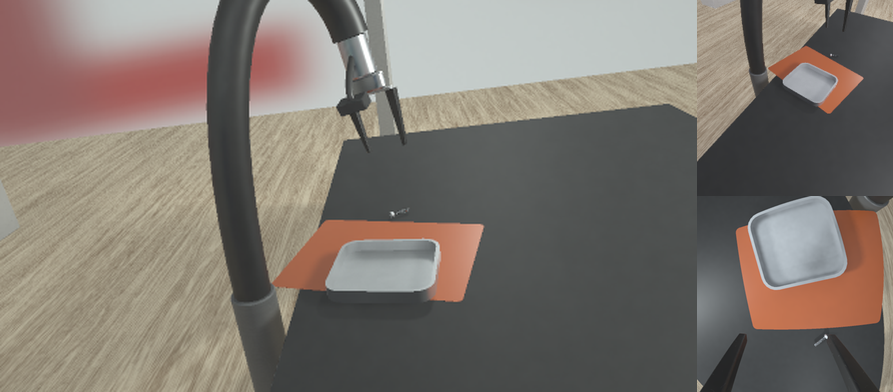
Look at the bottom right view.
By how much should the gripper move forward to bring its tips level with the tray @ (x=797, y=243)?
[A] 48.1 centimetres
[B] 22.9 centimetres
B
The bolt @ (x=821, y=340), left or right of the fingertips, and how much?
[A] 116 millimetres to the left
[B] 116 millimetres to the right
B
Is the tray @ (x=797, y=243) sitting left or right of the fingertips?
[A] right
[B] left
A
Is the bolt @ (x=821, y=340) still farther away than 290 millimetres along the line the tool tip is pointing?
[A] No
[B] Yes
A
